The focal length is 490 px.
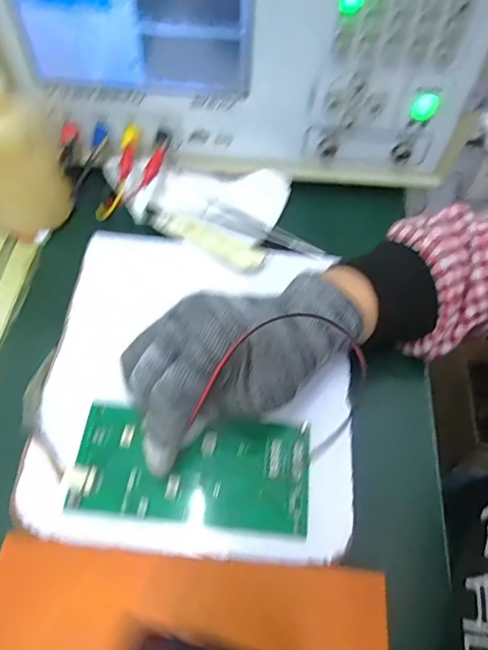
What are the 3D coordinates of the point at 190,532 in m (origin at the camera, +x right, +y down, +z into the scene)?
(-0.030, 0.114, 0.270)

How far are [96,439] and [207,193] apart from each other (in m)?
0.219

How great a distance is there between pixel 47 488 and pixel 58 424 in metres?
0.037

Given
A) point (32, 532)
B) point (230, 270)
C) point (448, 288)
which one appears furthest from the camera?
point (230, 270)

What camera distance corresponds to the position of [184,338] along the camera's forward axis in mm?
248

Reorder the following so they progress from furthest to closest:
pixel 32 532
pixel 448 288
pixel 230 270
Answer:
pixel 230 270, pixel 448 288, pixel 32 532

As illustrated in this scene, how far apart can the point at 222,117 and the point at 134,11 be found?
0.092 m

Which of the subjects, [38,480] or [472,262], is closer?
[38,480]

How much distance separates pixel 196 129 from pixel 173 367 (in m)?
0.229

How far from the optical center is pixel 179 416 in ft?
0.809

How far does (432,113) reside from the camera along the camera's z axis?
36.0 cm

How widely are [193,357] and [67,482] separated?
11.1cm

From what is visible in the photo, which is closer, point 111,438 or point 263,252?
point 111,438

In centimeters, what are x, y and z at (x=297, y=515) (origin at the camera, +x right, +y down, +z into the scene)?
(3.0, 10.8, 27.6)

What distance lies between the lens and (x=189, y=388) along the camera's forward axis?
0.785 ft

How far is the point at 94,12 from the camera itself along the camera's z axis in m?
0.325

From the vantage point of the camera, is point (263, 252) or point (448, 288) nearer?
point (448, 288)

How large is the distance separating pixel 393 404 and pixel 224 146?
24.4 centimetres

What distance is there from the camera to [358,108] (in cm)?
36.3

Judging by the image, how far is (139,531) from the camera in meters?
0.269

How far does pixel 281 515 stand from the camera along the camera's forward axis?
0.905 feet

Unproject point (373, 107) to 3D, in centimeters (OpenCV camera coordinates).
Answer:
(9.6, -16.0, 36.1)

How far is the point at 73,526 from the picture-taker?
26.9 cm
